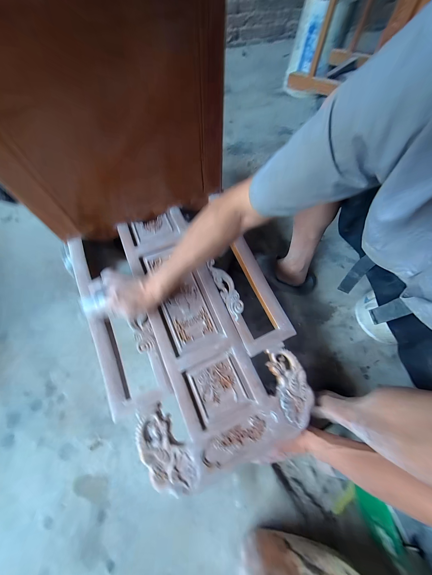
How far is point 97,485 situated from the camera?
46.0 centimetres

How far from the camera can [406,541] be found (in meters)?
0.348

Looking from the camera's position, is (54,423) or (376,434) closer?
(376,434)

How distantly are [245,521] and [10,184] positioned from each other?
82.7 cm

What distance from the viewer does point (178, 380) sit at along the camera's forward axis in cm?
42.4

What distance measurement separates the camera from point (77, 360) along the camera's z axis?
571 mm

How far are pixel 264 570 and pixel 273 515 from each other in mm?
144

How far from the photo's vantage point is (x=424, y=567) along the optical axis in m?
0.346

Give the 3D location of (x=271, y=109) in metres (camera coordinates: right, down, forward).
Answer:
(0.315, -1.002, 1.124)

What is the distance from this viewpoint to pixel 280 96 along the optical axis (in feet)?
3.872

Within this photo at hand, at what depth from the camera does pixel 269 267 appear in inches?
24.51

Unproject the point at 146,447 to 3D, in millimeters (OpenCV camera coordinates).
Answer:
(-132, 305, 378)

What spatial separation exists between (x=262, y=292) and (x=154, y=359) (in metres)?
0.297

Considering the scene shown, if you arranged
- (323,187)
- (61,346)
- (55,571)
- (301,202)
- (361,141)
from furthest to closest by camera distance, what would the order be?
(61,346) > (55,571) > (301,202) > (323,187) > (361,141)

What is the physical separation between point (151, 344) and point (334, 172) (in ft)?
1.415

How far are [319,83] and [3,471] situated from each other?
61.57 inches

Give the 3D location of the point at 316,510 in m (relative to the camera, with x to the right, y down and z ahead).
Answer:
(0.223, 0.498, 0.444)

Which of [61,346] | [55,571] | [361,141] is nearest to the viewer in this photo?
[361,141]

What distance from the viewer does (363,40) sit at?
1.362 metres

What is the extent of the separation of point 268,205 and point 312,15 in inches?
52.87

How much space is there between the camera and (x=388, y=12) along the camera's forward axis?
1321mm

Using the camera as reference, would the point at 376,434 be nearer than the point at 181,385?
Yes

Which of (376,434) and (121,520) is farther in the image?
(121,520)
